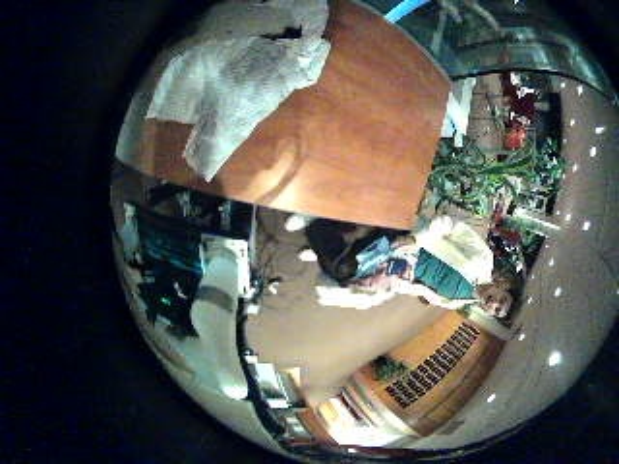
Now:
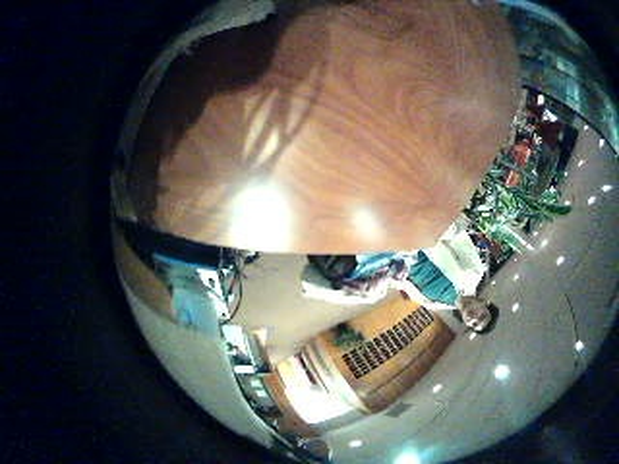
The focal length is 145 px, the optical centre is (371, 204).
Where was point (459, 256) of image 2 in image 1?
[462, 247]
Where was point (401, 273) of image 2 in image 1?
[406, 272]
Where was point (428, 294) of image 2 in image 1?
[444, 293]
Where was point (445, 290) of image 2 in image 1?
[459, 285]
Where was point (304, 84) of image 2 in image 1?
[284, 141]
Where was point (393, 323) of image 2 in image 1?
[436, 347]
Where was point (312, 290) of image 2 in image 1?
[324, 292]
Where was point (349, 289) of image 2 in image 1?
[354, 285]
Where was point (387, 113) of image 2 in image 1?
[316, 142]
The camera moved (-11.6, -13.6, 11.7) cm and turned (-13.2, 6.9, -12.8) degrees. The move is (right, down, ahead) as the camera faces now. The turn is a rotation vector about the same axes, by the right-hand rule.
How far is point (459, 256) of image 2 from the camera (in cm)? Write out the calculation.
Match in image 1: (462, 247)
Lens distortion: too large to triangulate
Depth ≈ 71.3 cm
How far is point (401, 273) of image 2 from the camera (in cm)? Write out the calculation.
Match in image 1: (406, 272)
Lens distortion: small
With the camera's turn undone = (406, 272) rotated by (13.2, -6.9, 12.8) degrees = (375, 238)
Shift in y = 238 - 273 = -35 px
Pixels from centre = 238 - 204 = 34 px
Depth = (focal length · move down - pixels from centre · move ahead) / shift = (145 · (-13.6) - 34 · 11.7) / (-35) = (-1972 - 397.8) / (-35) = -2369.8 / (-35) = 67.7 cm
